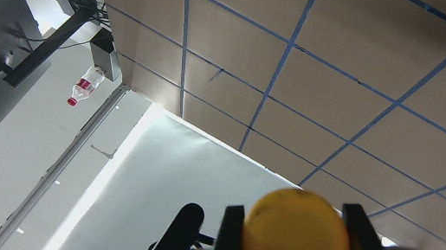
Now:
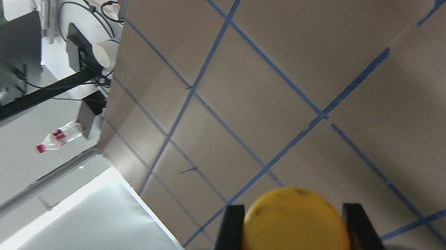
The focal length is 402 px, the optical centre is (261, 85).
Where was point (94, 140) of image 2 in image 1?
[119, 79]
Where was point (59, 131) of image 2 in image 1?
[82, 80]
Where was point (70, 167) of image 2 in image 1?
[106, 110]
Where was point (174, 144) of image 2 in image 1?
[192, 53]
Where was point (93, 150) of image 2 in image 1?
[121, 88]
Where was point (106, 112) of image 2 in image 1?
[117, 46]
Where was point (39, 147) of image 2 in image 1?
[70, 100]
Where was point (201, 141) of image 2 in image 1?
[216, 39]
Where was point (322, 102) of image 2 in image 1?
out of view
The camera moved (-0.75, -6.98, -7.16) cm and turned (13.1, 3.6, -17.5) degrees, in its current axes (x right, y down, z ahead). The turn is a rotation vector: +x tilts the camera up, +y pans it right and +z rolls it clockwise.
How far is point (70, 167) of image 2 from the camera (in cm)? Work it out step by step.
In image 1: (106, 110)
Lens distortion: small
Without the rotation = (106, 110) rotated by (-13.1, -3.6, 17.5) degrees = (57, 150)
Disparity in y = 150 - 167 = -17 px
Pixels from centre = 150 - 85 = 65 px
Depth = (focal length · move down - pixels from centre · move ahead) / disparity = (402 · (-6.98) - 65 · (-7.16)) / (-17) = (-2805.96 - (-465.4)) / (-17) = -2340.56 / (-17) = 137.7 cm
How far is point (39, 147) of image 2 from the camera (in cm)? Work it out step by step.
In image 1: (70, 100)
Lens distortion: small
Without the rotation = (70, 100) rotated by (-13.1, -3.6, 17.5) degrees = (25, 129)
Disparity in y = 129 - 147 = -18 px
Pixels from centre = 129 - 85 = 44 px
Depth = (focal length · move down - pixels from centre · move ahead) / disparity = (402 · (-6.98) - 44 · (-7.16)) / (-18) = (-2805.96 - (-315.04)) / (-18) = -2490.92 / (-18) = 138.4 cm
